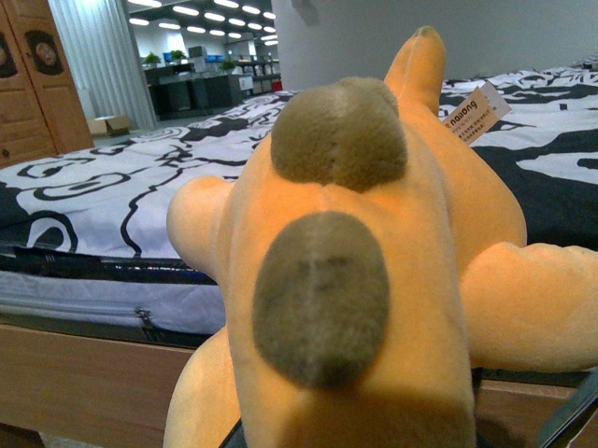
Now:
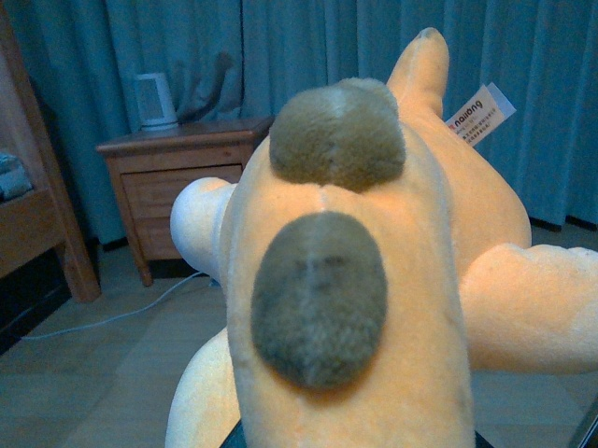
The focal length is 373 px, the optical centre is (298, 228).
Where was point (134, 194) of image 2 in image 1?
hidden
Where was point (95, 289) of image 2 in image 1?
hidden
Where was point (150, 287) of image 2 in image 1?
hidden
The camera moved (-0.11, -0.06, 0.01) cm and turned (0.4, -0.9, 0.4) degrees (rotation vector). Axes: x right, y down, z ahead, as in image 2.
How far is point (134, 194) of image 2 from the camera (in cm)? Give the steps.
Same point in image 1: hidden, so can't triangulate
Estimated depth ≈ 109.6 cm
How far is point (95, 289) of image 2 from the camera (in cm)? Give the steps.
Same point in image 1: hidden, so can't triangulate
Estimated depth ≈ 122.9 cm
